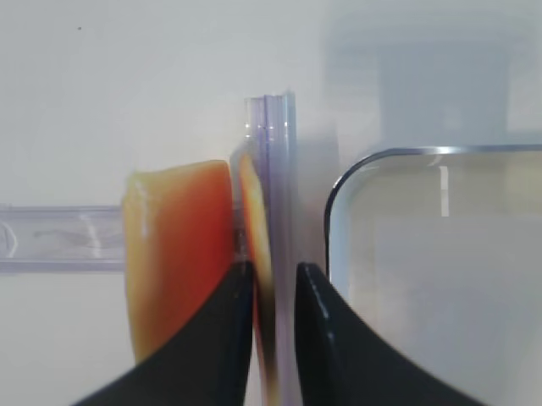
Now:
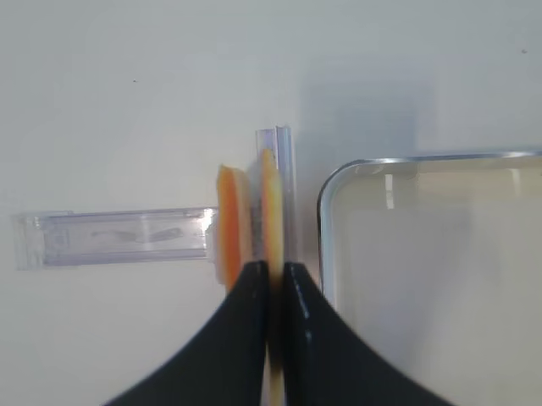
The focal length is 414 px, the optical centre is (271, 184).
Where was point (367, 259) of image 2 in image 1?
[404, 286]
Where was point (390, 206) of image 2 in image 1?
[444, 212]
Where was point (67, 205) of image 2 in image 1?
[3, 197]
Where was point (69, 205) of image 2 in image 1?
[5, 197]
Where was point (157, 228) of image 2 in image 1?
[115, 231]
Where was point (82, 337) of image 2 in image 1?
[35, 358]
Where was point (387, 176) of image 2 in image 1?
[443, 168]
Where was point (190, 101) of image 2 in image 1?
[151, 55]
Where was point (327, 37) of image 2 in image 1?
out of view
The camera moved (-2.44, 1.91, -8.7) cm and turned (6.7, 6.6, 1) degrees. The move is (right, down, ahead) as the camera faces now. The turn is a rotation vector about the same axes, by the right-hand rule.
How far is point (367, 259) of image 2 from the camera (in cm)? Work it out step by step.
In image 1: (404, 286)
Lens distortion: small
Corrected for the turn = (404, 286) rotated by (-6.7, -6.6, -1) degrees = (359, 333)
Disparity in y = 333 - 259 = 74 px
Pixels from centre = 333 - 184 = 149 px
Depth = (focal length * move down - pixels from centre * move ahead) / disparity = (414 * 1.91 - 149 * (-8.7)) / 74 = (790.74 - (-1296.3)) / 74 = 2087.04 / 74 = 28.2 cm
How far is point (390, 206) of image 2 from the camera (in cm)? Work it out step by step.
In image 1: (444, 212)
Lens distortion: small
Corrected for the turn = (444, 212) rotated by (-6.7, -6.6, -1) degrees = (393, 257)
Disparity in y = 257 - 206 = 51 px
Pixels from centre = 257 - 184 = 73 px
Depth = (focal length * move down - pixels from centre * move ahead) / disparity = (414 * 1.91 - 73 * (-8.7)) / 51 = (790.74 - (-635.1)) / 51 = 1425.84 / 51 = 28.0 cm
